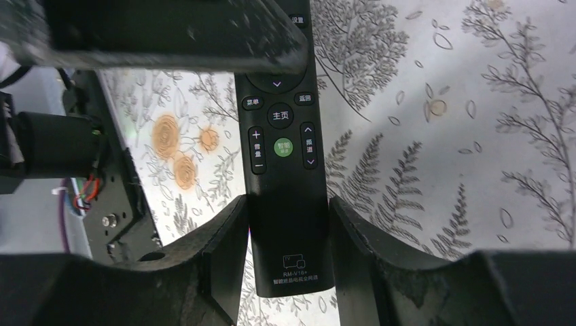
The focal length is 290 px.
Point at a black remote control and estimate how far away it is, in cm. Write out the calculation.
Position in the image: (278, 109)
Edge pixels: (242, 152), (322, 144)
Span in the image = √((322 - 242)² + (152 - 144)²) = 80 px
True span ≈ 3.8 cm
Depth = focal length × true span / span in the image = 290 × 3.8 / 80 = 13.8 cm
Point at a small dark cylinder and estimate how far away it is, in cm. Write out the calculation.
Position in the image: (58, 137)
Edge pixels: (58, 115), (58, 177)
Span in the image = 177 - 115 = 62 px
True span ≈ 5.8 cm
Depth = focal length × true span / span in the image = 290 × 5.8 / 62 = 27.1 cm
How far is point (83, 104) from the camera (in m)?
0.322
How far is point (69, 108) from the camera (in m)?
0.339
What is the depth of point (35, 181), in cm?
42.2
